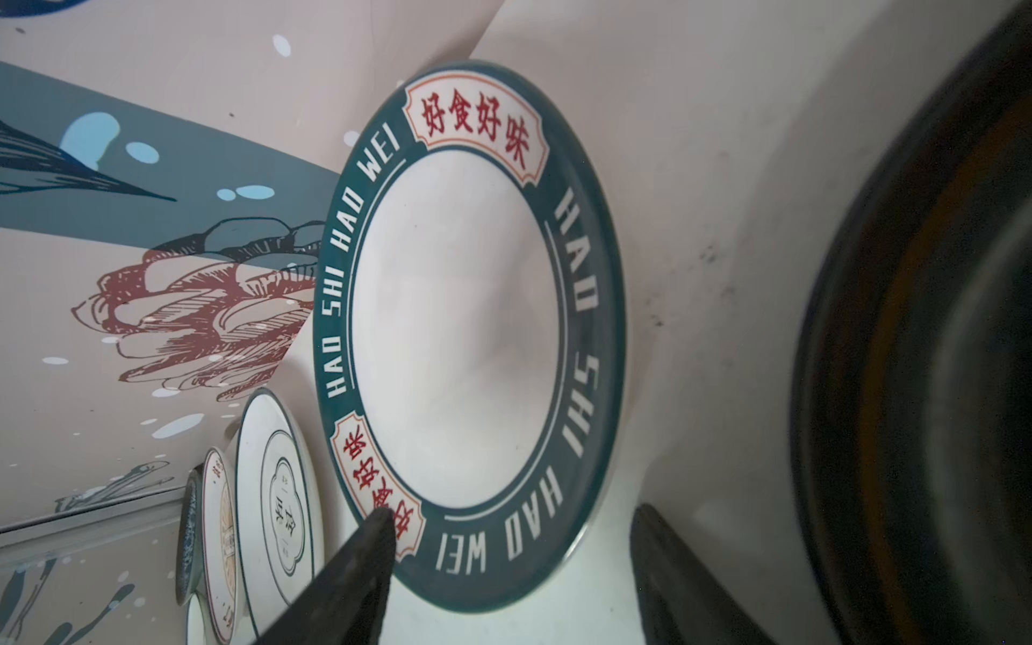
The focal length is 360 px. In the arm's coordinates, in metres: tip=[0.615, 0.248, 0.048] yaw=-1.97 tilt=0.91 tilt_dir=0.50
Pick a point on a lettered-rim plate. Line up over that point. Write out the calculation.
Lettered-rim plate: pixel (464, 335)
Where the gripper would land: (543, 506)
Offset right in the image: about -0.044 m
Offset up in the image: about 0.047 m
Image right, in the arm's axes = (cos(yaw), sin(yaw)) = (cos(-1.97), sin(-1.97)) = (-0.389, -0.921)
Image up, in the arm's axes = (-sin(yaw), cos(yaw)) = (0.921, -0.389)
Move = offset right * image right + offset up * image up = -0.044 * (-0.389, -0.921) + 0.047 * (0.921, -0.389) = (0.060, 0.022) m
Target = tip + move = (0.615, 0.248) + (0.060, 0.022) = (0.675, 0.270) m
Distance to move = sqrt(0.060^2 + 0.022^2) = 0.064 m
Lined up before the move (within 0.02 m)? 0.064 >= 0.02, so no
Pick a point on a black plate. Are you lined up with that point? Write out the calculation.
Black plate: pixel (921, 335)
Where the gripper would land: (543, 506)
Offset right in the image: about 0.074 m
Offset up in the image: about 0.046 m
Image right, in the arm's axes = (cos(yaw), sin(yaw)) = (cos(-1.97), sin(-1.97)) = (-0.389, -0.921)
Image up, in the arm's axes = (-sin(yaw), cos(yaw)) = (0.921, -0.389)
Move = offset right * image right + offset up * image up = 0.074 * (-0.389, -0.921) + 0.046 * (0.921, -0.389) = (0.014, -0.086) m
Target = tip + move = (0.615, 0.248) + (0.014, -0.086) = (0.629, 0.162) m
Distance to move = sqrt(0.014^2 + (-0.086)^2) = 0.087 m
Lined up (within 0.02 m)? 0.087 >= 0.02, so no
